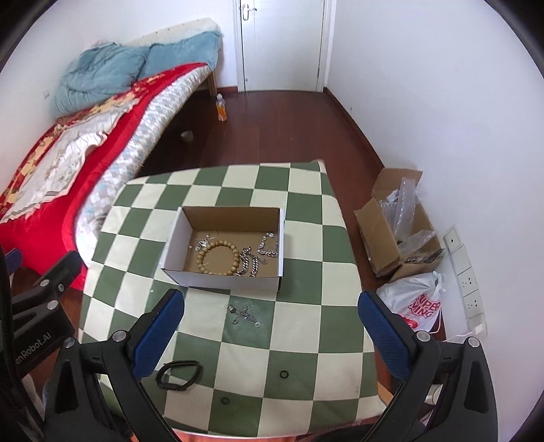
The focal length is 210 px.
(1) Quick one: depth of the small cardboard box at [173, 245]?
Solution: about 0.317 m
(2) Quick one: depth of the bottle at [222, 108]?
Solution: about 1.434 m
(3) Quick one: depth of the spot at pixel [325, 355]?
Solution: about 0.277 m
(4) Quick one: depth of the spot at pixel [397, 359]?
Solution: about 0.061 m
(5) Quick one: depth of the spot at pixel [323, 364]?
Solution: about 0.268 m
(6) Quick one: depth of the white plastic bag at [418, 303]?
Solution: about 0.548 m
